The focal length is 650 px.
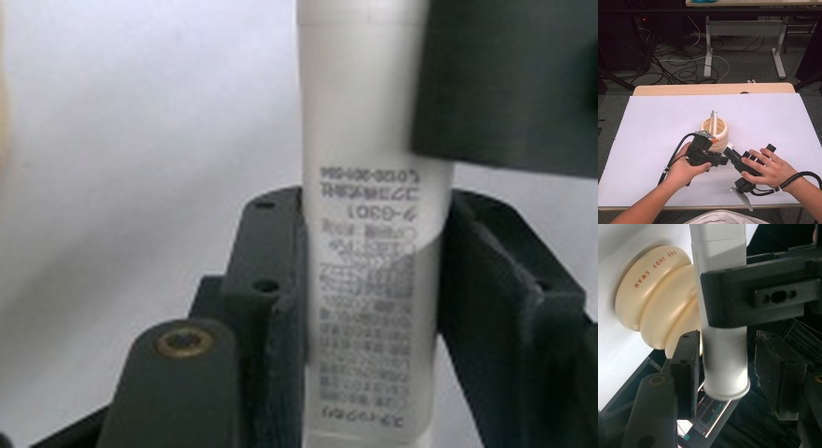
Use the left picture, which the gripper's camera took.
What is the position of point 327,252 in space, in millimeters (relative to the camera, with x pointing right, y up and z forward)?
(4, -4, 97)

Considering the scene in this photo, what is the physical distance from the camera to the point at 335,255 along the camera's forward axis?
0.316 feet

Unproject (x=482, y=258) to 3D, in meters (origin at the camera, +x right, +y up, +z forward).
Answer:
(0.025, -0.005, 0.087)

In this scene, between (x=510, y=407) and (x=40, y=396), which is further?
(x=40, y=396)

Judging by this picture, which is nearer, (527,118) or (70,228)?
(527,118)

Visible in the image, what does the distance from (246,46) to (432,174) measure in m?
0.153

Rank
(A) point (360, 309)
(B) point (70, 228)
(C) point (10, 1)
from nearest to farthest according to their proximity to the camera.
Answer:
(A) point (360, 309), (B) point (70, 228), (C) point (10, 1)

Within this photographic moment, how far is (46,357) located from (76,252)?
2.9 cm

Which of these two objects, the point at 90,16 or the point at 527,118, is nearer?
the point at 527,118

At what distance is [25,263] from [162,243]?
0.120ft

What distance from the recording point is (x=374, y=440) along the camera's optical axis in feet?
0.339

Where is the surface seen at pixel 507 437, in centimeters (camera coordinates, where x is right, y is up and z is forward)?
(2.6, -2.7, 8.0)

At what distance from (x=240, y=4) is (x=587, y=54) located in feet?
0.601

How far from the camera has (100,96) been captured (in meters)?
0.199

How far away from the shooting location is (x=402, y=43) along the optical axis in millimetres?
84

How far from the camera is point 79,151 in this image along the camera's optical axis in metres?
0.190

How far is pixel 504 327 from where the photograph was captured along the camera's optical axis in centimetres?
8.0

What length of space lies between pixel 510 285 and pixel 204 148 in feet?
0.463

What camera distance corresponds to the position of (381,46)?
0.084 m

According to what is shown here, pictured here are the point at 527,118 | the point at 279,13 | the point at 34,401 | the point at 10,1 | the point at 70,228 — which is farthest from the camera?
the point at 279,13

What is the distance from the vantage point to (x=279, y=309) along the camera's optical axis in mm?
79

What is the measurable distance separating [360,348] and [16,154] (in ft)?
0.416

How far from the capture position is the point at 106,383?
16.6 centimetres
